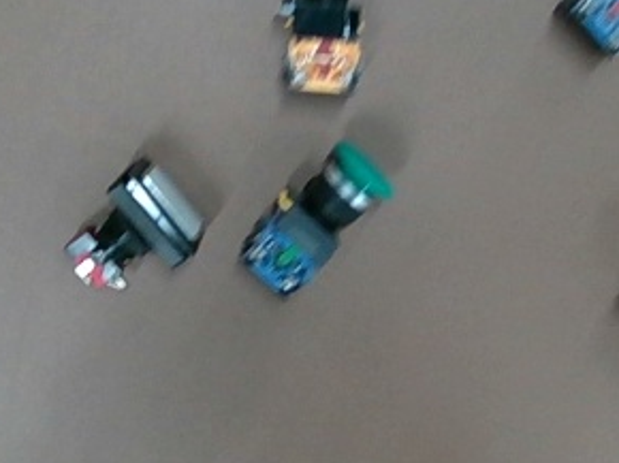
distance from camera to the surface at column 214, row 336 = 0.445 metres
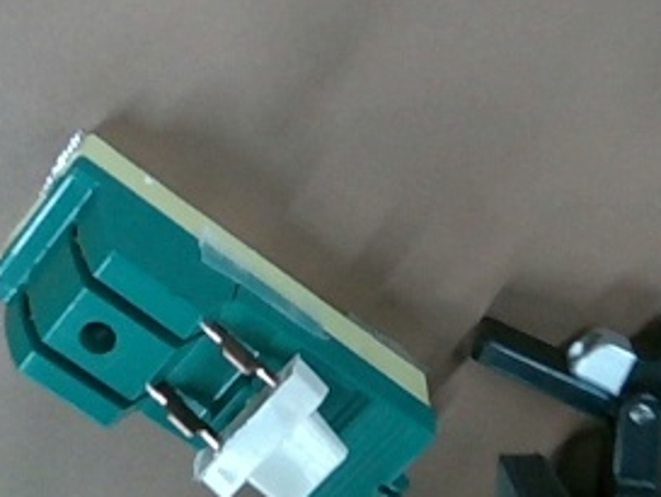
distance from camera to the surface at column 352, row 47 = 0.240 metres
